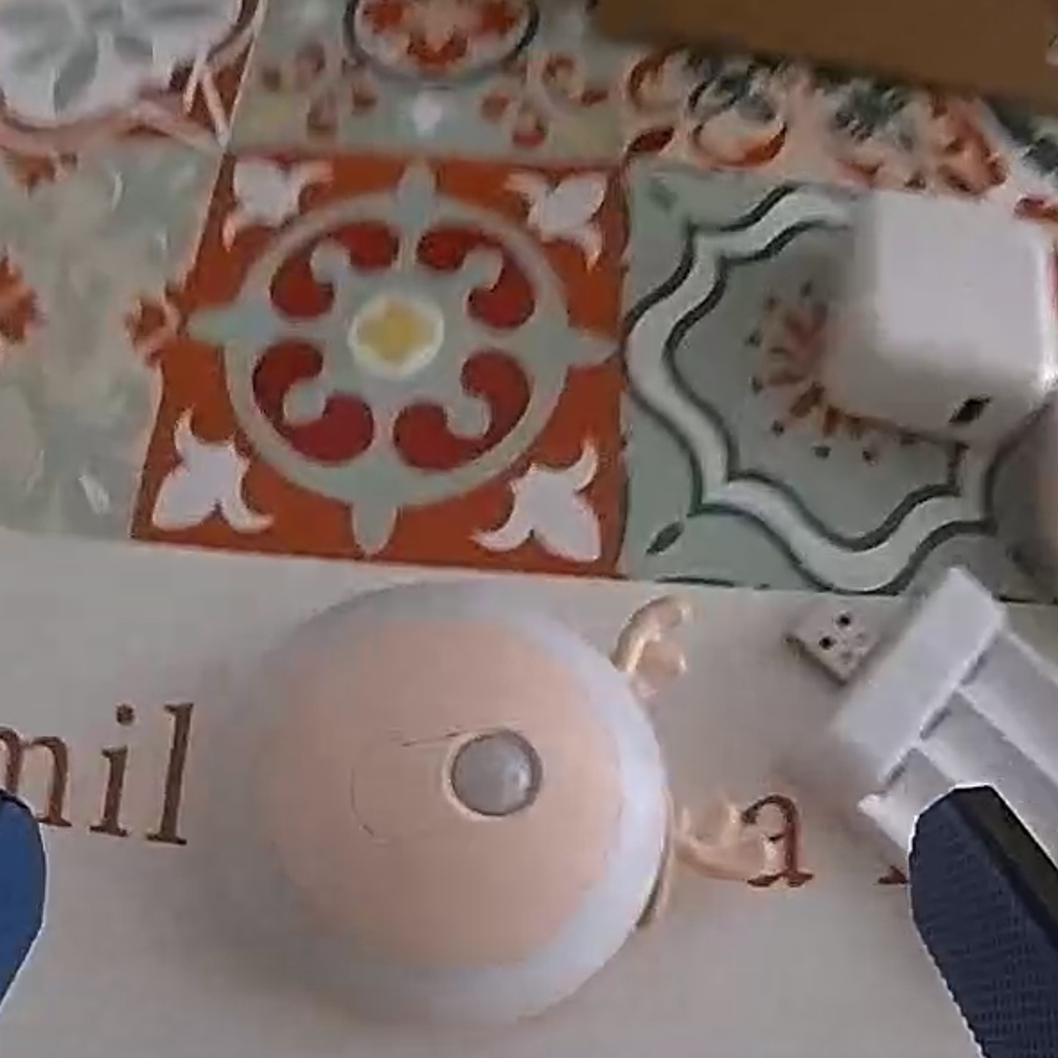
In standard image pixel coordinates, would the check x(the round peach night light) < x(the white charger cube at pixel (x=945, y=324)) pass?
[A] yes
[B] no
A
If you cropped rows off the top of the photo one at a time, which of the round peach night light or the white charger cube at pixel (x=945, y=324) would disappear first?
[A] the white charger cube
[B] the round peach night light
A
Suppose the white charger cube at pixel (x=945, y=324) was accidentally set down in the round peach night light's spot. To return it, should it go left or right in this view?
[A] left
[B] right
B
